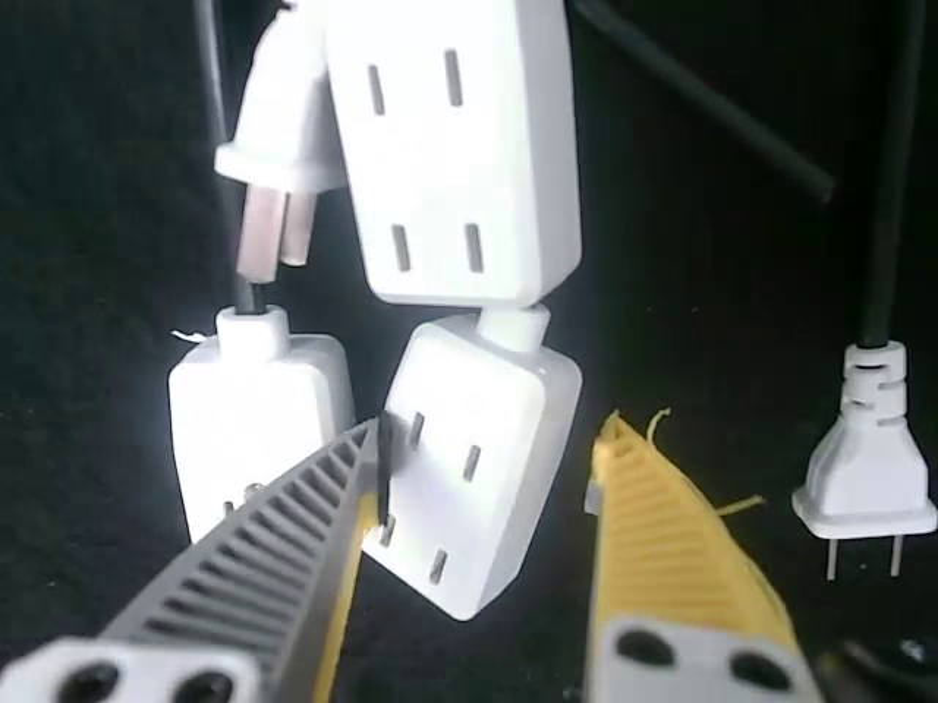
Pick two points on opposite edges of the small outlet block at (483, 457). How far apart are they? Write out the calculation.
Physical span ~ 2.8 cm
Opposite edges: (399, 427), (551, 482)
Span in the image = sqrt((551 - 399)**2 + (482 - 427)**2) = 162 px
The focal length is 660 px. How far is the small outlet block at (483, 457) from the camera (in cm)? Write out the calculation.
Depth = focal length * physical span / span in the image = 660 * 2.8 / 162 = 11.4 cm
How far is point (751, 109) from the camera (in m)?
0.10
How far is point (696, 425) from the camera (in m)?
0.13
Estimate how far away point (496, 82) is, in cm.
8.0
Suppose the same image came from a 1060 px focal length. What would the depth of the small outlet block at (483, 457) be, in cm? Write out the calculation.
Depth = focal length * physical span / span in the image = 1060 * 2.8 / 162 = 18.3 cm
